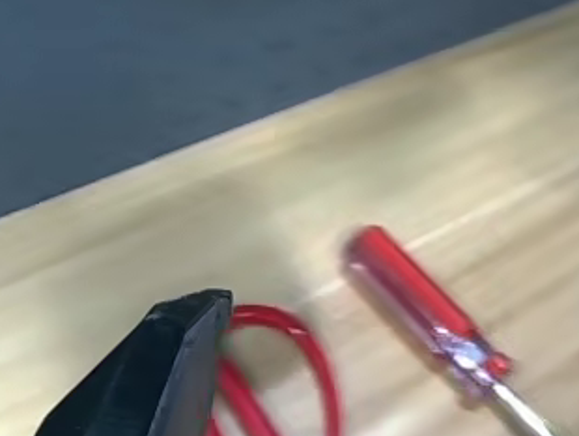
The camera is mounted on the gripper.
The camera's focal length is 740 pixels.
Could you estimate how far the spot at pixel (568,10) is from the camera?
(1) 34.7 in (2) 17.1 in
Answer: 2
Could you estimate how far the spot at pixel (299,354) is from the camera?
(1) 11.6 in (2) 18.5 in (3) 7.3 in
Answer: 1
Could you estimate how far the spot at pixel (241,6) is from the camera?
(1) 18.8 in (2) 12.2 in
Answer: 2
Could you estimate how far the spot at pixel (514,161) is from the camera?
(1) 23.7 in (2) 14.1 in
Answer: 2
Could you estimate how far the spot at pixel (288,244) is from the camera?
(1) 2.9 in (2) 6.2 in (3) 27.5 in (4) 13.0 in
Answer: 4
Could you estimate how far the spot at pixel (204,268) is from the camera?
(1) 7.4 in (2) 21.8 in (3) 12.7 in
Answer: 3
